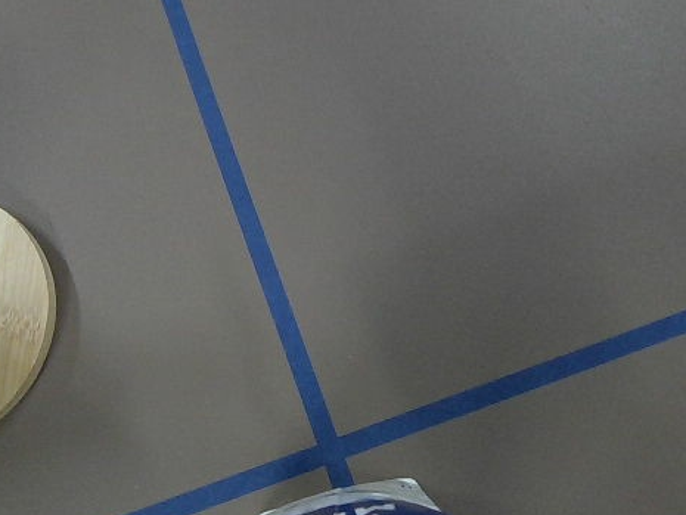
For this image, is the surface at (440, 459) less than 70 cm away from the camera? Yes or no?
Yes
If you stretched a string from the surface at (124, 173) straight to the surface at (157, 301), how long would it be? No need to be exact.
7 cm
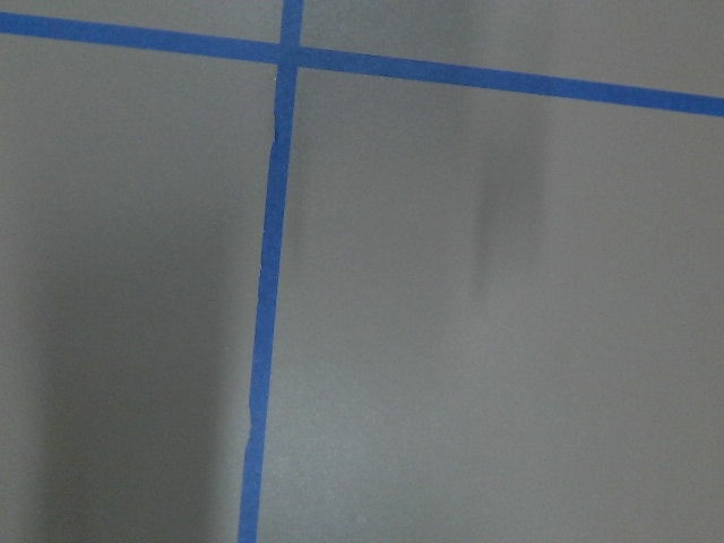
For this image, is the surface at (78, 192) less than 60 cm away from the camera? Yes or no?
Yes
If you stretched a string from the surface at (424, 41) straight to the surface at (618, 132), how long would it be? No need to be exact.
11 cm
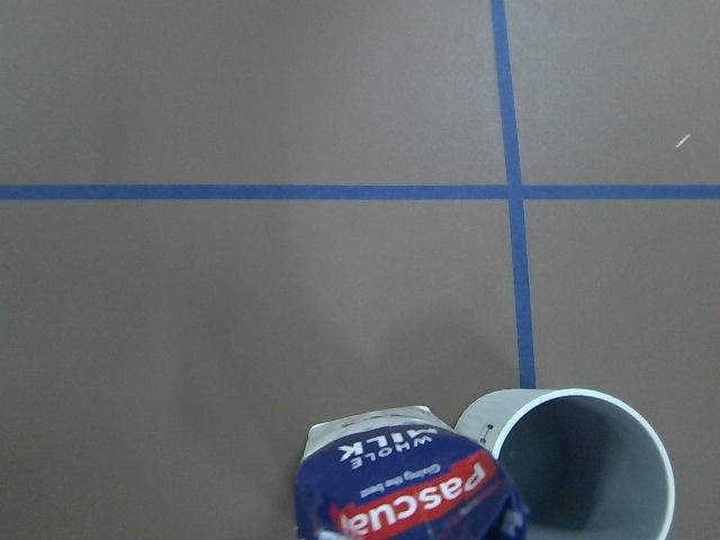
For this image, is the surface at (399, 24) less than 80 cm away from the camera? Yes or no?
Yes
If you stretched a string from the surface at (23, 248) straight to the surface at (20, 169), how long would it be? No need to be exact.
5 cm
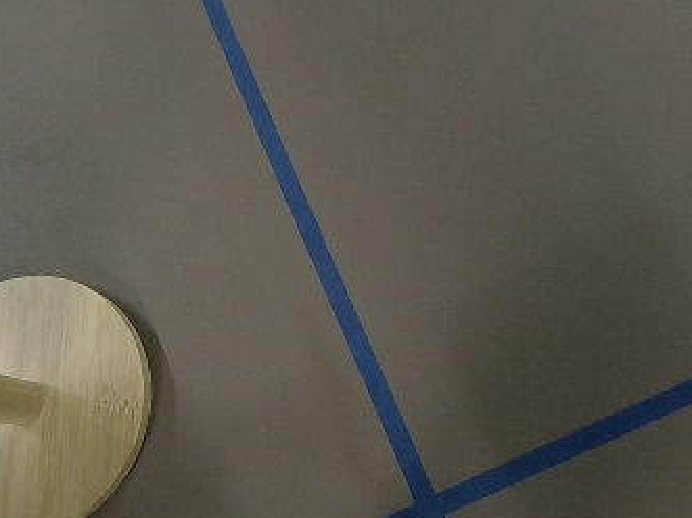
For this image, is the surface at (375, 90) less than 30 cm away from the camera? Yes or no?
No
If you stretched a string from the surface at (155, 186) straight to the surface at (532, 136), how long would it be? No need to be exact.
19 cm
